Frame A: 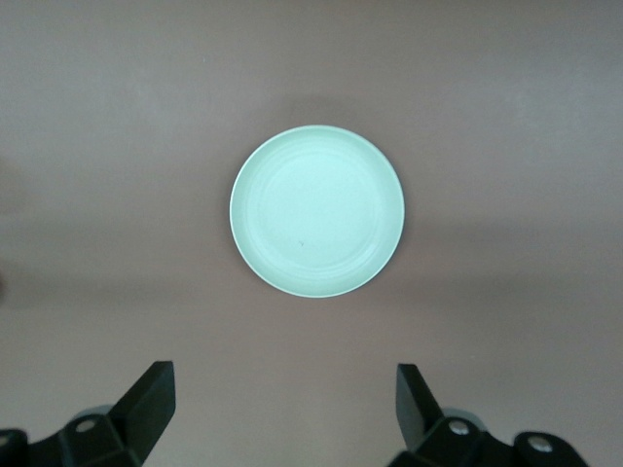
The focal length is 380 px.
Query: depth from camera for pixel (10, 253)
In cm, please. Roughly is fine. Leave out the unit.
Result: 54
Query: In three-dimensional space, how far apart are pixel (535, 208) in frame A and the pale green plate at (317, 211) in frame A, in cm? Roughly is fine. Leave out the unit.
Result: 29
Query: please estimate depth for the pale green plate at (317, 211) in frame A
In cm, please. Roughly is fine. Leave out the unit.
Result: 51
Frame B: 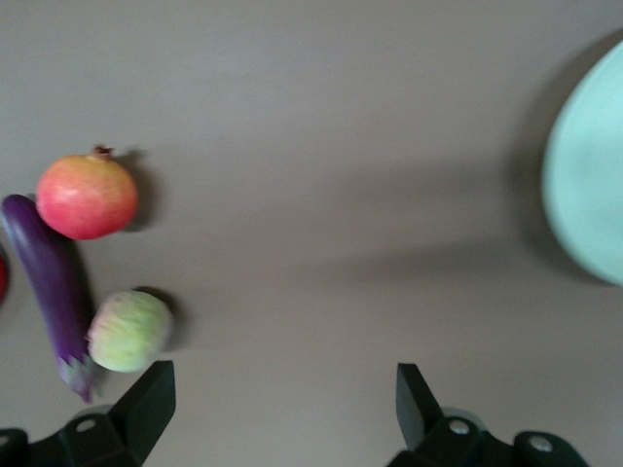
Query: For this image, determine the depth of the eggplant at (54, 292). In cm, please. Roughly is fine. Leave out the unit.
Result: 38
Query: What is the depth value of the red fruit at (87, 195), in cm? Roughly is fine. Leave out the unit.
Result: 31
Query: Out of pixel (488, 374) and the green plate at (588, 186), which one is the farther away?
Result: pixel (488, 374)
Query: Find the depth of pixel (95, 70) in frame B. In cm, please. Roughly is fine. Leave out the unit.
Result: 34
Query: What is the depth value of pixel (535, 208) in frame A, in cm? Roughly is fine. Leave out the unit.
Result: 50
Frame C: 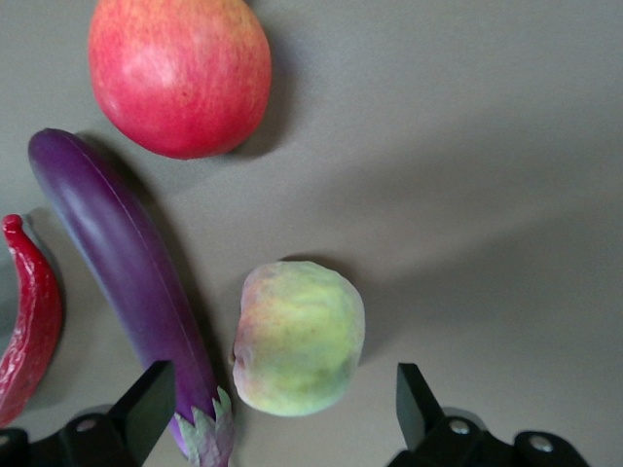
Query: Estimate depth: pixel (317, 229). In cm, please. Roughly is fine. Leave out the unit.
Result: 22
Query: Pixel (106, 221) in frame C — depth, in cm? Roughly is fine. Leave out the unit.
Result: 19
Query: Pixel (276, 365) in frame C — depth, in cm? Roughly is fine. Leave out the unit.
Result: 17
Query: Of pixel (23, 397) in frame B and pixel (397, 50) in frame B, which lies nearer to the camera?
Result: pixel (397, 50) in frame B
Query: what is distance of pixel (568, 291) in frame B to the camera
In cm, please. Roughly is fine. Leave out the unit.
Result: 35
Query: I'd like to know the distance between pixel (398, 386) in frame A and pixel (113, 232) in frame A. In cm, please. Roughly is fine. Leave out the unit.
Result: 50
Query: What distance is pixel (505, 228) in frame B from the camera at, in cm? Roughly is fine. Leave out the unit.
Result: 34
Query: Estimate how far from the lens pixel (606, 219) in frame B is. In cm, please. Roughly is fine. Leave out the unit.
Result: 32
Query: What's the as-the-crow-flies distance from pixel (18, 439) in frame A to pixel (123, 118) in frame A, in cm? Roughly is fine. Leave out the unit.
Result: 47
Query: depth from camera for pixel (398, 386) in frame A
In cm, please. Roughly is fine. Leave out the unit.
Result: 14
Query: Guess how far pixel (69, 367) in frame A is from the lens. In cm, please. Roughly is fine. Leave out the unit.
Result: 57
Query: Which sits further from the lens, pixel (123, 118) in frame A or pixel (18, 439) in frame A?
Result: pixel (123, 118) in frame A
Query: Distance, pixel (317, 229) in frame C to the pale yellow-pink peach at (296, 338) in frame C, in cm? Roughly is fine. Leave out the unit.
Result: 7
